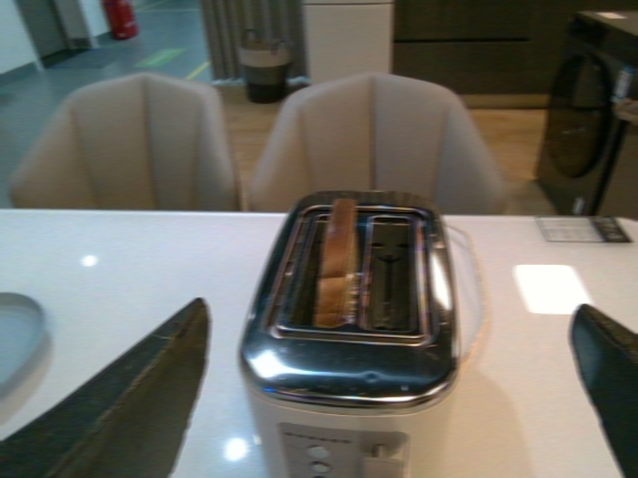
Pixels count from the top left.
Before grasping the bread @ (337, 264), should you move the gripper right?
No
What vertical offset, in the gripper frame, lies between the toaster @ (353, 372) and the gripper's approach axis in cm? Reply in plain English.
The TCP, moving up or down in the tool frame to center on the toaster @ (353, 372), needs to go 15.3 cm down.
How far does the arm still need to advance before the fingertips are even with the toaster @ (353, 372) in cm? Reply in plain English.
For the fingertips to be even with the toaster @ (353, 372), the arm must advance 11.5 cm.
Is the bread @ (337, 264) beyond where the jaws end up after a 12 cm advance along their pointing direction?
Yes
